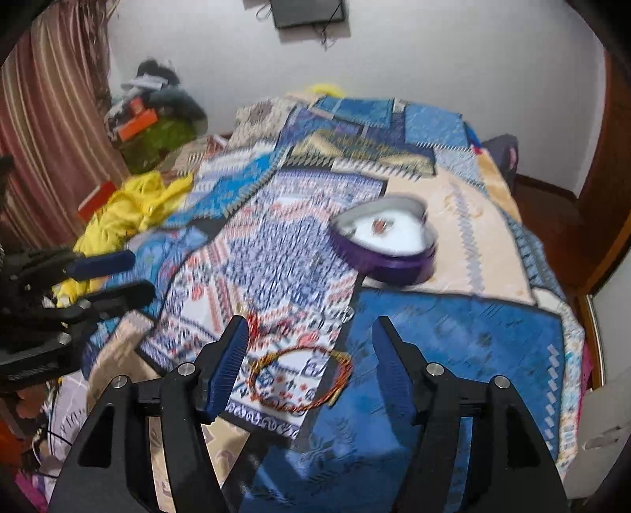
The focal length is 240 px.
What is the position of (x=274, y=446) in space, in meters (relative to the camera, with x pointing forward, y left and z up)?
(0.113, 0.019, -0.109)

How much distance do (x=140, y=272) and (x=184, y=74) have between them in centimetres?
179.9

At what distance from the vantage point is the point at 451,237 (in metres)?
0.21

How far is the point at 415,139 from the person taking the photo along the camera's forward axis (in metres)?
0.58

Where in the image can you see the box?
[389,247]

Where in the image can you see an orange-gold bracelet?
(302, 379)

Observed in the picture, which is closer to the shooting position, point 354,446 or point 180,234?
point 354,446

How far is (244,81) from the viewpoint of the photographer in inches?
48.45

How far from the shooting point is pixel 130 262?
148 mm

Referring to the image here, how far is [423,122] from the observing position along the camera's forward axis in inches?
23.12

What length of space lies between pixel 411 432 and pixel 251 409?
0.10 metres

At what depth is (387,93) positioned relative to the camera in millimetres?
1122

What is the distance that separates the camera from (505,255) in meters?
0.18

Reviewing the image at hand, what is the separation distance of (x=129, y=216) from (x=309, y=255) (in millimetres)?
575

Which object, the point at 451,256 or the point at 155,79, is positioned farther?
the point at 155,79

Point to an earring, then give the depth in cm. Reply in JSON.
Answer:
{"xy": [347, 314], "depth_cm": 18.4}

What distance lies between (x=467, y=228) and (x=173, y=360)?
11.86 inches

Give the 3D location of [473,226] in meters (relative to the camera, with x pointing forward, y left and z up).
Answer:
(0.220, -0.183, 0.038)

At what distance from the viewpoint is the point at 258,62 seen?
44.01 inches

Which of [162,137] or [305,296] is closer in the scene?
[305,296]
